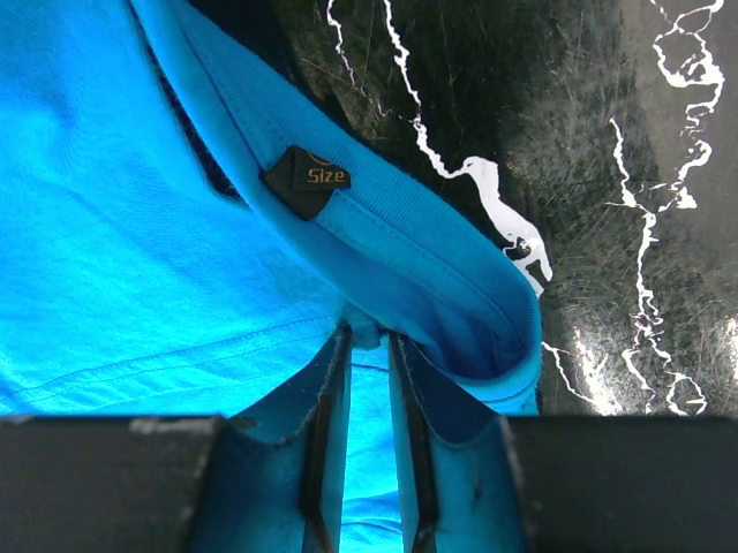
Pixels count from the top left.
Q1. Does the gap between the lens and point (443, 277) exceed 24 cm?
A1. No.

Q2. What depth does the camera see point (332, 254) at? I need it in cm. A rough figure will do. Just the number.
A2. 13

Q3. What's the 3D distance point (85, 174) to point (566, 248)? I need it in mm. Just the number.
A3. 133

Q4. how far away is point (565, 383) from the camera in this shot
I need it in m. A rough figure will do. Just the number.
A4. 0.16

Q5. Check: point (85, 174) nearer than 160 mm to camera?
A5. Yes.

